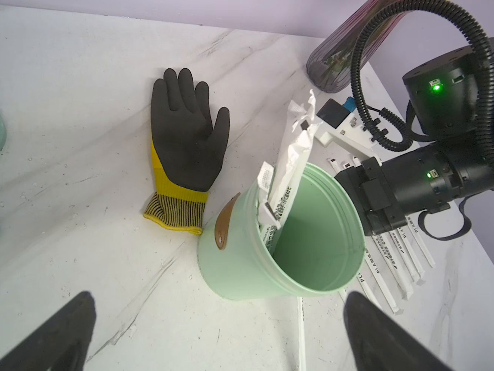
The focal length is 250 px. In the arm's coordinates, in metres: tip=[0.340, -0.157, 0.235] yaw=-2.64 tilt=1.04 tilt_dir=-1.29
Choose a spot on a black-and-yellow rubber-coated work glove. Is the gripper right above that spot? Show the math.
Black-and-yellow rubber-coated work glove: at (189, 143)
Spot straight below the gripper: (151, 315)
Gap right in the picture ≈ 0.021 m
Gap up in the picture ≈ 0.199 m
Picture right, in the arm's axes = (cos(yaw), sin(yaw)) = (cos(-2.64), sin(-2.64)) = (-0.877, -0.481)
Picture up, in the arm's axes = (-sin(yaw), cos(yaw)) = (0.481, -0.877)
Move = gap right × picture right + gap up × picture up = 0.021 × (-0.877, -0.481) + 0.199 × (0.481, -0.877) = (0.077, -0.185) m
Target = tip + move = (0.340, -0.157) + (0.077, -0.185) = (0.417, -0.342) m
Distance to move = √(0.077² + (-0.185)²) = 0.200 m
Lined up (within 0.02 m)? 0.200 ≥ 0.02, so no
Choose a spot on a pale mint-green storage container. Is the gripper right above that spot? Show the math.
Pale mint-green storage container: at (326, 236)
Spot straight below the gripper: (151, 315)
Gap right in the picture ≈ 0.142 m
Gap up in the picture ≈ 0.062 m
Picture right, in the arm's axes = (cos(yaw), sin(yaw)) = (cos(-2.64), sin(-2.64)) = (-0.877, -0.481)
Picture up, in the arm's axes = (-sin(yaw), cos(yaw)) = (0.481, -0.877)
Move = gap right × picture right + gap up × picture up = 0.142 × (-0.877, -0.481) + 0.062 × (0.481, -0.877) = (-0.095, -0.123) m
Target = tip + move = (0.340, -0.157) + (-0.095, -0.123) = (0.245, -0.280) m
Distance to move = √((-0.095)² + (-0.123)²) = 0.155 m
Lined up (within 0.02 m)? 0.155 ≥ 0.02, so no
